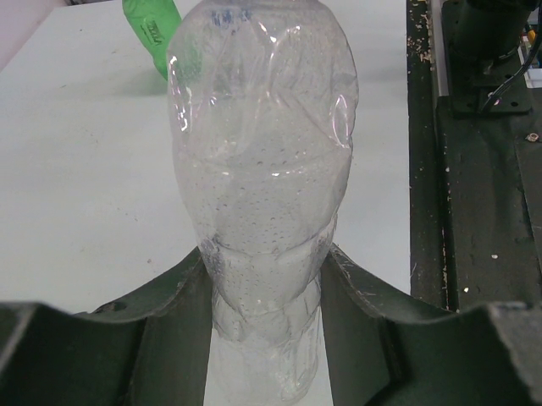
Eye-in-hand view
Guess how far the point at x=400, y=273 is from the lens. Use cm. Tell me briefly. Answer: Approximately 27.7 centimetres.
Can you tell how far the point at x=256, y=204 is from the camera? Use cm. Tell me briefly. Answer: About 9.2 centimetres from the camera.
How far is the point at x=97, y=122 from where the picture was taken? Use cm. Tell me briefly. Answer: About 47.0 centimetres from the camera.
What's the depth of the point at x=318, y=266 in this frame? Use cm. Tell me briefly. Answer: Approximately 12.1 centimetres.
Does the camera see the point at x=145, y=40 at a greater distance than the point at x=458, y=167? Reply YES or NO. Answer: YES.
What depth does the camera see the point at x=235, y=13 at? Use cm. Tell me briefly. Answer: About 8.0 centimetres.
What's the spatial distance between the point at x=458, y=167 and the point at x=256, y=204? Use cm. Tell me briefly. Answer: Around 28.6 centimetres.
